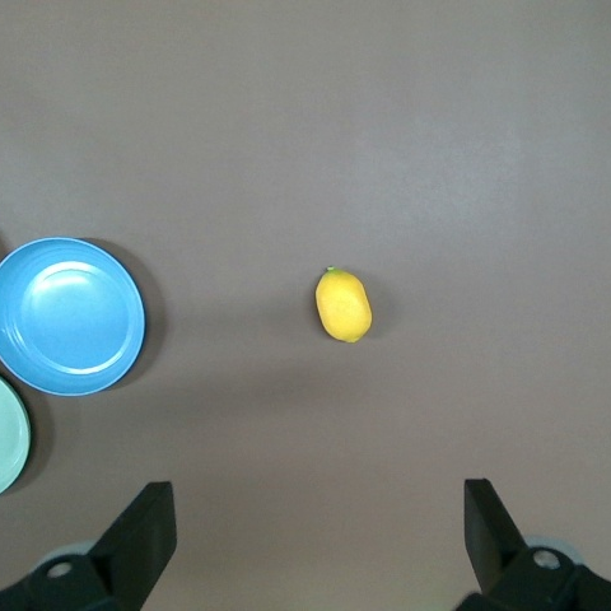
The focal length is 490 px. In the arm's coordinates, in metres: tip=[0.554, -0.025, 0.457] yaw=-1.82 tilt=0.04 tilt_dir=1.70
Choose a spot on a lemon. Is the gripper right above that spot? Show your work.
Lemon: pixel (343, 304)
Going straight down, the gripper lands at: (352, 314)
Offset right in the image ≈ -0.010 m
Offset up in the image ≈ 0.012 m
Image right, in the arm's axes = (cos(yaw), sin(yaw)) = (cos(-1.82), sin(-1.82)) = (-0.247, -0.969)
Image up, in the arm's axes = (-sin(yaw), cos(yaw)) = (0.969, -0.247)
Move = offset right * image right + offset up * image up = -0.010 * (-0.247, -0.969) + 0.012 * (0.969, -0.247) = (0.014, 0.007) m
Target = tip + move = (0.554, -0.025) + (0.014, 0.007) = (0.568, -0.018) m
Length of the move = sqrt(0.014^2 + 0.007^2) = 0.016 m
Lined up (within 0.02 m)? 0.016 < 0.02, so yes
